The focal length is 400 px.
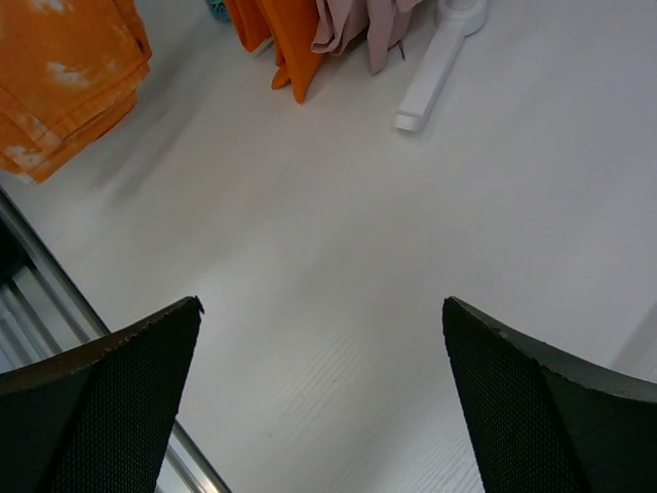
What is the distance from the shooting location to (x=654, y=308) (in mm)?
358

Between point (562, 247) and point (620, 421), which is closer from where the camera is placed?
point (620, 421)

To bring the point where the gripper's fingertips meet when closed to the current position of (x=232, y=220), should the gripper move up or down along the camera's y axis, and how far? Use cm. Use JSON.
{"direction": "up", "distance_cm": 5.4}

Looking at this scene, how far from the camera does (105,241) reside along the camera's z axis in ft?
1.550

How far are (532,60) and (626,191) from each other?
18.7 centimetres

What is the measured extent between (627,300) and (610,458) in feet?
1.242

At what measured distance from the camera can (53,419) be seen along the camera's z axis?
7.0 cm

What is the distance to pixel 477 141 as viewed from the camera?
0.441 meters

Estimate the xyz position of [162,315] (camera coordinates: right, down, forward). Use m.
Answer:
(-0.050, 0.020, 0.120)

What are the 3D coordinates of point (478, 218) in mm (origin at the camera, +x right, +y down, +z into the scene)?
(154, -33, 411)

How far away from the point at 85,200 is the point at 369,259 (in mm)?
361

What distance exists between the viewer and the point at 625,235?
0.383 m

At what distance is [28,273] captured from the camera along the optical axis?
474mm

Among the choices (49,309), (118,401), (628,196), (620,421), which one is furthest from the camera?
(49,309)

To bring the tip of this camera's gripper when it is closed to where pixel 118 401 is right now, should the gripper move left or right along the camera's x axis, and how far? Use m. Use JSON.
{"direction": "left", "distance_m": 0.045}

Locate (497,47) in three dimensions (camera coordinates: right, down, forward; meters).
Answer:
(0.203, -0.243, 0.478)

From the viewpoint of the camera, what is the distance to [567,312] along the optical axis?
0.367m

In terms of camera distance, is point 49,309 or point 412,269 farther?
point 49,309

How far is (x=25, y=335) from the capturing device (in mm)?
446

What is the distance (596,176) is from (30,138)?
1.837 ft

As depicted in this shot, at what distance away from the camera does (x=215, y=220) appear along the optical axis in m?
0.458

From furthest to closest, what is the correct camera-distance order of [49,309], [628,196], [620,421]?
[49,309] → [628,196] → [620,421]

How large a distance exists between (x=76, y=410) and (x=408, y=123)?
41.7 cm

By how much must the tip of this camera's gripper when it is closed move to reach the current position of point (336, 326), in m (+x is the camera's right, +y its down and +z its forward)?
(0.011, 0.055, 0.248)

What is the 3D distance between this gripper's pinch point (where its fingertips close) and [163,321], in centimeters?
5.5

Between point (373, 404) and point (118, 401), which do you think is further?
point (373, 404)

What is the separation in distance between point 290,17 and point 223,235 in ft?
0.777
